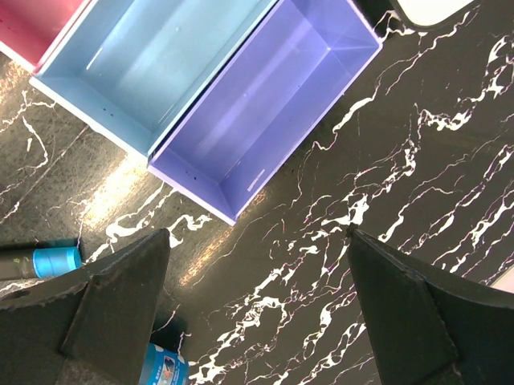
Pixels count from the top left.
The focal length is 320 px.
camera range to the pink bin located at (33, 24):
22.2 centimeters
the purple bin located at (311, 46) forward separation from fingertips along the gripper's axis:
19.0 centimeters
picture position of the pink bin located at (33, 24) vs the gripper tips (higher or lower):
higher
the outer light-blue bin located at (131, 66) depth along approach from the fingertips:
15.4 centimeters
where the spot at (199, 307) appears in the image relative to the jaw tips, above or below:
below
